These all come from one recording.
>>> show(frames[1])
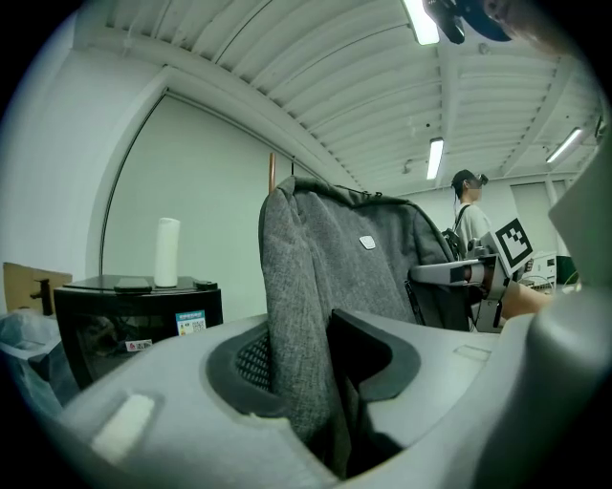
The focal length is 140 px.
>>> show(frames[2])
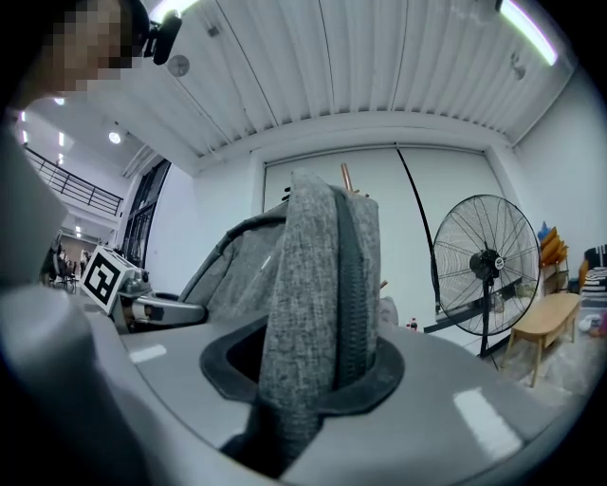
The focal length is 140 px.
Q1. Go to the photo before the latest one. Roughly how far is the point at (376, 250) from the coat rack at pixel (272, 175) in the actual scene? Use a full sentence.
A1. Taking depth into account, the point at (376, 250) and the coat rack at pixel (272, 175) are 69.9 centimetres apart.

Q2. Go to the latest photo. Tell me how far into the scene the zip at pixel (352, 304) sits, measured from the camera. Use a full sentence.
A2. The scene depth at the zip at pixel (352, 304) is 6.4 centimetres.

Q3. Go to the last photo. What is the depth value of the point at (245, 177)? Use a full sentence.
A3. The point at (245, 177) appears at a camera distance of 155.6 centimetres.

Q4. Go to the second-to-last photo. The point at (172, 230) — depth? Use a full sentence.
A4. The distance from the camera to the point at (172, 230) is 28.1 centimetres.

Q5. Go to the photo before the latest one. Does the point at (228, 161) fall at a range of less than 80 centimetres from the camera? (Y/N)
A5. N

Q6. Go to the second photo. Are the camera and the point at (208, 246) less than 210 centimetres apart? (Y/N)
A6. Y

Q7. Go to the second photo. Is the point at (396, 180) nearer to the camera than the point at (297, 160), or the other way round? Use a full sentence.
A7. Looking at the point at (297, 160) and the point at (396, 180), the camera sits closer to the point at (396, 180).

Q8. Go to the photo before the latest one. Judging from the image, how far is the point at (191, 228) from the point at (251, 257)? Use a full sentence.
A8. The actual distance between the point at (191, 228) and the point at (251, 257) is close to 56.0 centimetres.

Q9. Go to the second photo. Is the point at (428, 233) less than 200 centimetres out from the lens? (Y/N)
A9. Y

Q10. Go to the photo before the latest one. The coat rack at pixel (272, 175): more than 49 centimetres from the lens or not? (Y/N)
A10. Y

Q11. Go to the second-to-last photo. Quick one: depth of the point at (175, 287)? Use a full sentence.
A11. The scene depth at the point at (175, 287) is 27.5 centimetres.

